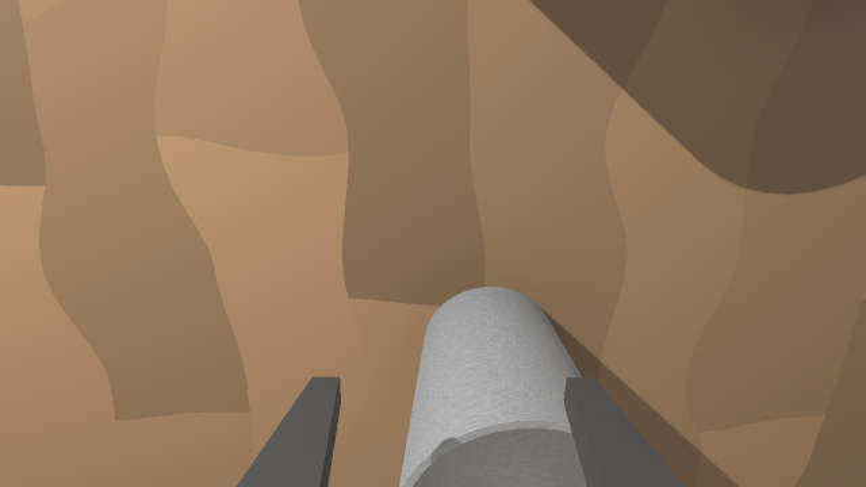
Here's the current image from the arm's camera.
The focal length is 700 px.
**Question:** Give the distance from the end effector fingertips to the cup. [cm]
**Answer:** 5.3

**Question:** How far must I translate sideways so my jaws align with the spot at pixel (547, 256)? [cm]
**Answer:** right: 4.8

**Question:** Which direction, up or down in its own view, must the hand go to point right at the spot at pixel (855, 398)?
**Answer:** down

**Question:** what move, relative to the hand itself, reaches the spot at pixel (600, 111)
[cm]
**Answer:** right: 6.4, up: 4.2, forward: 12.4

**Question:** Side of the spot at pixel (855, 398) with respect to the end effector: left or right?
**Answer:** right

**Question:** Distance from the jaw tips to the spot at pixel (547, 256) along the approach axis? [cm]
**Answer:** 12.5

